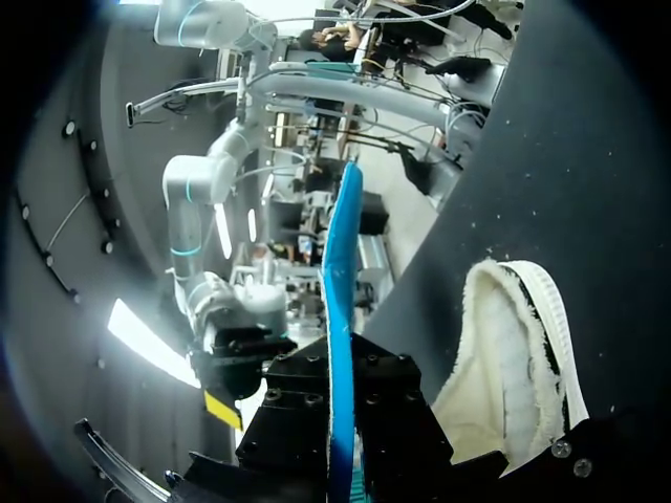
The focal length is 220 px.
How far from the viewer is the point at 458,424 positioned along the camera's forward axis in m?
0.106

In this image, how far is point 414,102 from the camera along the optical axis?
2.429 ft

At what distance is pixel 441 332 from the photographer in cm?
25.9

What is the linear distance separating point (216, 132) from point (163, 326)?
4.072 meters

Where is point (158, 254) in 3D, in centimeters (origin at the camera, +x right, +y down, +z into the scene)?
(-281.1, -8.6, 245.7)

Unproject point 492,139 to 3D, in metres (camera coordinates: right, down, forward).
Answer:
(0.158, -0.130, 0.174)

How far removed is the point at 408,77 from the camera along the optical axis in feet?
4.974

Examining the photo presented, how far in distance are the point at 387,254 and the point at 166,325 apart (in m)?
3.654

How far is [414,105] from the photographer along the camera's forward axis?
745 millimetres

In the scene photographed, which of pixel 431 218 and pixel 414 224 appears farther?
pixel 414 224

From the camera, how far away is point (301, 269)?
2.279 metres

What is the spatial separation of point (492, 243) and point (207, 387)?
29.2cm

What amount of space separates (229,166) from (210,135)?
15.197ft

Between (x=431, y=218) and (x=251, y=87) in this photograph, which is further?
(x=431, y=218)

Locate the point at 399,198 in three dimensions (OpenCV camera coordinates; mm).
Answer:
(522, -589, 2030)

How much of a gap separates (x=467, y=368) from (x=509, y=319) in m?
0.060

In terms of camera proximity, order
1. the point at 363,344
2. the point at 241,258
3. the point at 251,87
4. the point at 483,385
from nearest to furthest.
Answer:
the point at 363,344, the point at 483,385, the point at 251,87, the point at 241,258

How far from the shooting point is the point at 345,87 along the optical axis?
674 mm

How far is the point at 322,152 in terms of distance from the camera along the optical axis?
14.258ft

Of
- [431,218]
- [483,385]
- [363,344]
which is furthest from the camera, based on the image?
[431,218]

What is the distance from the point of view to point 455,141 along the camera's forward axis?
81.4 centimetres

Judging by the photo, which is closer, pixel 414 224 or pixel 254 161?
pixel 414 224

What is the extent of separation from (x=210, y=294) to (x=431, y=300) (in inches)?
12.78
